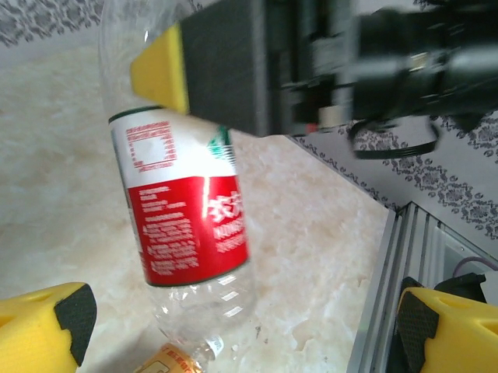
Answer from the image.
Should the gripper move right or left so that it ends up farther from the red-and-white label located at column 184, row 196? Right.
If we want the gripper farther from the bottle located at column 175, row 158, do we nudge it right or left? Right.
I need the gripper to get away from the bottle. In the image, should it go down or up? Down.
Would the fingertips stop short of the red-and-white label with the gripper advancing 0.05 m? Yes.
